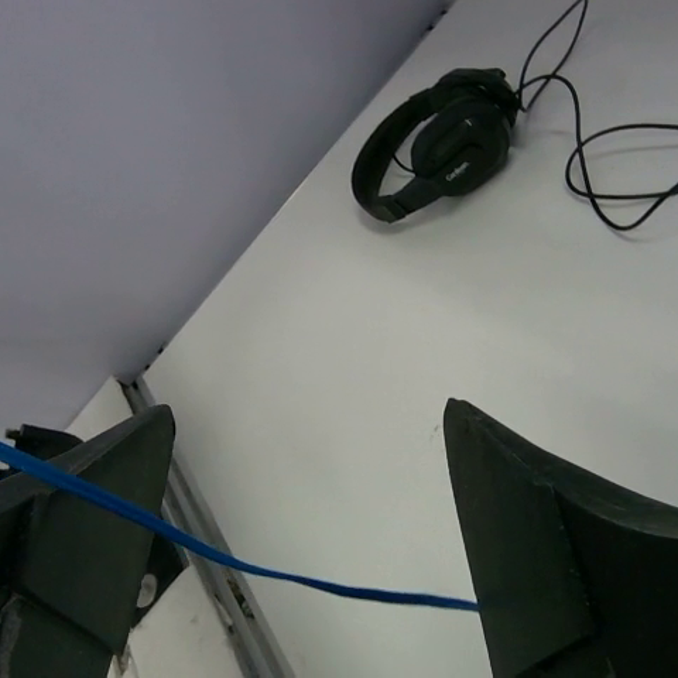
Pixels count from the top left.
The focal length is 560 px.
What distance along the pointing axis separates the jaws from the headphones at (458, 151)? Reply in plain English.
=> Ignoring sideways offset, the headphones at (458, 151) is ahead of the fingertips along the gripper's axis by 351 mm.
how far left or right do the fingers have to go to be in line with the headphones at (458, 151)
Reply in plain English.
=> In the left-right direction, the headphones at (458, 151) is displaced from the claw by 119 mm to the right.
